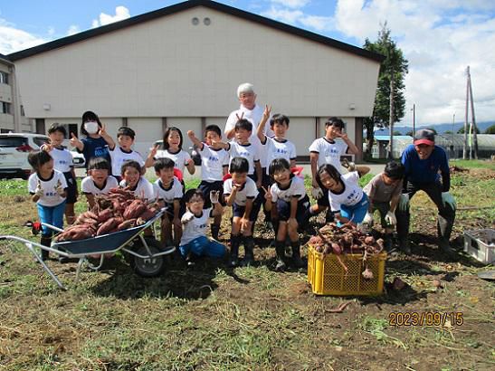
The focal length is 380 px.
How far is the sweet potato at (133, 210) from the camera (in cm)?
377.5
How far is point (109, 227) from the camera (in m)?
3.61
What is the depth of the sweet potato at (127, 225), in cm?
362.7
